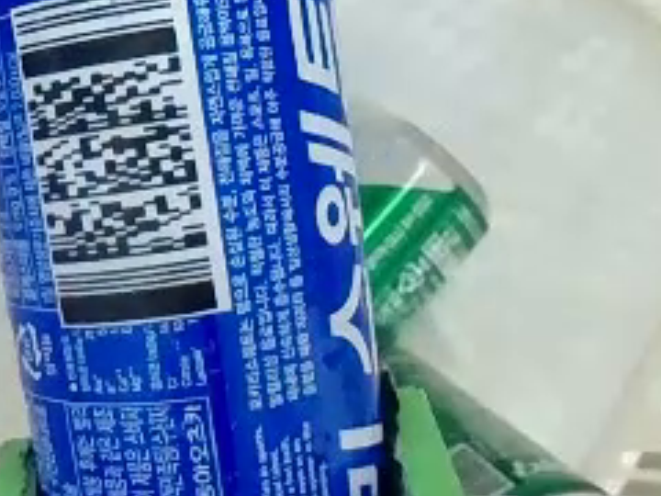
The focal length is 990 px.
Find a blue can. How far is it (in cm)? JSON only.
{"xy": [155, 78], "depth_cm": 11.2}
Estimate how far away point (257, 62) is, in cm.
11.5
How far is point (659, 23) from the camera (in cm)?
32.6
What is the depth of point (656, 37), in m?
0.332
